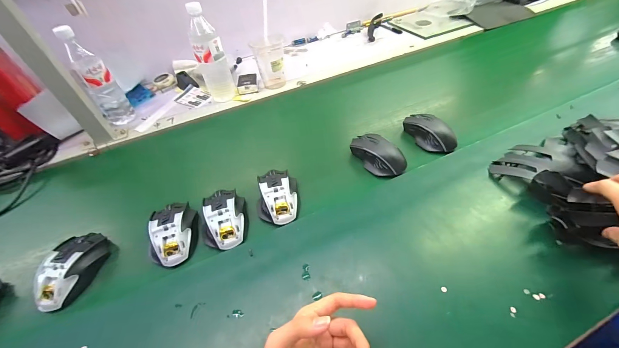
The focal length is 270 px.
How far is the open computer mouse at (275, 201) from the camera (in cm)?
47.0
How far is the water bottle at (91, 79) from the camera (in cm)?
62.3
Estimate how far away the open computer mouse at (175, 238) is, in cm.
44.0
